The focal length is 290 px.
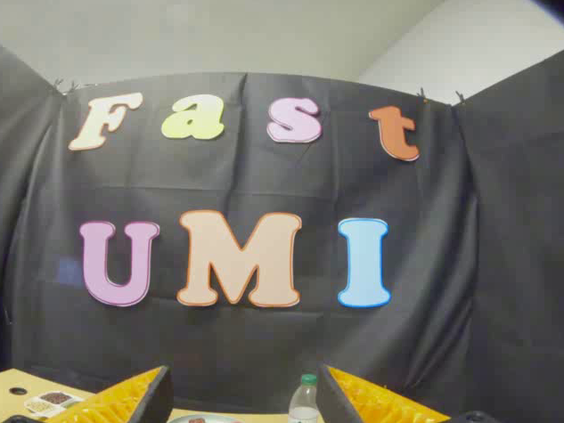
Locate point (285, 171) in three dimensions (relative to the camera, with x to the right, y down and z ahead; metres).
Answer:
(0.013, -0.150, 0.944)

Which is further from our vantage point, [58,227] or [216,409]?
[58,227]

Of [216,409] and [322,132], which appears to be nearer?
[216,409]

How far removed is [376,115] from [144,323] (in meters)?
1.181

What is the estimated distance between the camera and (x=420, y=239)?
35.52 inches

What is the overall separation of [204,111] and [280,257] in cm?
66.7

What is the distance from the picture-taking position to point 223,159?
939mm

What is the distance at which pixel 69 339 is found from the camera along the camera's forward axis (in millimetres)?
694

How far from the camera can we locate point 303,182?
3.073ft

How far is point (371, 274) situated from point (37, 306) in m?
1.158

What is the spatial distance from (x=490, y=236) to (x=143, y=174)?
1.239 meters

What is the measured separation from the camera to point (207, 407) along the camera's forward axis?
67.6 cm

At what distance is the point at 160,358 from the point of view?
72.1 cm

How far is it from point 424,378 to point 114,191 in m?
1.291

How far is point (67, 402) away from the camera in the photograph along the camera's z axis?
0.414m

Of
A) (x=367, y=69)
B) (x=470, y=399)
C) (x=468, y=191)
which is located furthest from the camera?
(x=367, y=69)

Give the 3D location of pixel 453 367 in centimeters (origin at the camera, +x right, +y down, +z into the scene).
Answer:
(63.4, 58.8, 76.4)

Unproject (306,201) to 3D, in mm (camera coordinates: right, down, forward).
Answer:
(78, -37, 915)

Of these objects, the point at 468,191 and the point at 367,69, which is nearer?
the point at 468,191

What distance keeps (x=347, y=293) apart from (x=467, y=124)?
3.218 feet

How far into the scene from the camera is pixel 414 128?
3.485 feet

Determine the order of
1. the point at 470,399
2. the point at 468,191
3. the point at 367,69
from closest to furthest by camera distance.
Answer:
the point at 470,399
the point at 468,191
the point at 367,69

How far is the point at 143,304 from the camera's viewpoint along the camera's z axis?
770mm
